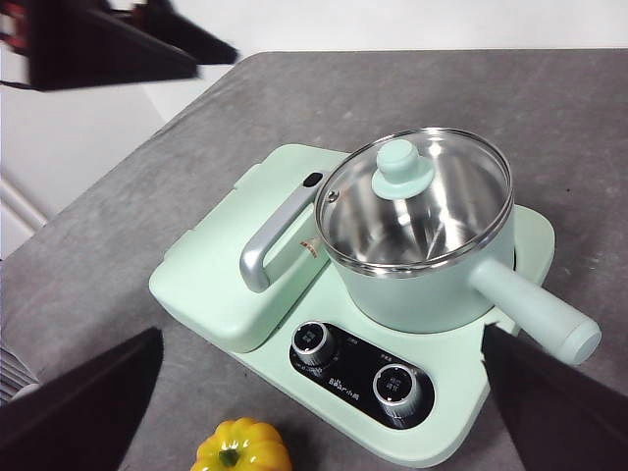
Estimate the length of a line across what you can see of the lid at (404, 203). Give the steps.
True size ~ 15.2 cm
Endpoints: (320, 231), (510, 170)
Size in pixels = sqrt((510 - 320)**2 + (231 - 170)**2) = 200 px
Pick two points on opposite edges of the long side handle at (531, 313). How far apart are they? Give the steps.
True size ~ 2.7 cm
Endpoints: (522, 328), (546, 292)
Size in pixels = sqrt((546 - 522)**2 + (328 - 292)**2) = 43 px
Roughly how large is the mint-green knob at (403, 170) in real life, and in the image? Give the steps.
True size ~ 4.1 cm
Endpoints: (398, 198), (410, 143)
Size in pixels = sqrt((410 - 398)**2 + (198 - 143)**2) = 56 px
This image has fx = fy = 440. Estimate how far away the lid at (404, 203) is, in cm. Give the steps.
Depth = focal length * true size / size in pixels = 440 * 15.2 / 200 = 33.4 cm
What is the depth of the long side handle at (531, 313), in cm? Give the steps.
Depth = focal length * true size / size in pixels = 440 * 2.7 / 43 = 27.6 cm
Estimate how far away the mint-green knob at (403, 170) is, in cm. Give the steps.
Depth = focal length * true size / size in pixels = 440 * 4.1 / 56 = 32.2 cm
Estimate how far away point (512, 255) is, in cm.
34.3
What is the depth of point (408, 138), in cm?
38.6
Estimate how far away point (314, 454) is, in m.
0.383
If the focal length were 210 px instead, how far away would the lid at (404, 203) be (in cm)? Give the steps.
Depth = focal length * true size / size in pixels = 210 * 15.2 / 200 = 16.0 cm
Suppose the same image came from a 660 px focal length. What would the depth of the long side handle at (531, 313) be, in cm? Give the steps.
Depth = focal length * true size / size in pixels = 660 * 2.7 / 43 = 41.4 cm
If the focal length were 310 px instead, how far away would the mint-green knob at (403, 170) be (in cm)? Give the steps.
Depth = focal length * true size / size in pixels = 310 * 4.1 / 56 = 22.7 cm
